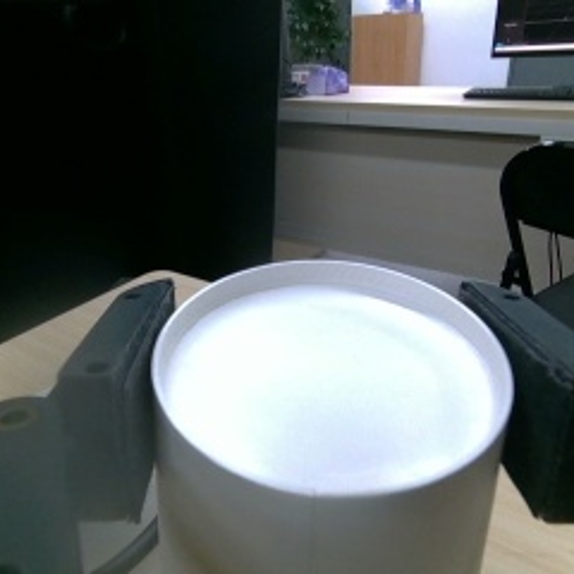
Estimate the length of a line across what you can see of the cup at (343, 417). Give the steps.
True span ~ 4.9 cm
Endpoints: (159, 417), (508, 417)
Span in pixels = 508 - 159 = 349 px
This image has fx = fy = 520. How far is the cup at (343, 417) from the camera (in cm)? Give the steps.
Distance = focal length * true span / span in pixels = 520 * 4.9 / 349 = 7.3 cm
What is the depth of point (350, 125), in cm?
159.3
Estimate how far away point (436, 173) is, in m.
1.504
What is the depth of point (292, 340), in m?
0.090
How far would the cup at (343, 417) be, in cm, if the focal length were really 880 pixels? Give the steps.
Distance = focal length * true span / span in pixels = 880 * 4.9 / 349 = 12.4 cm
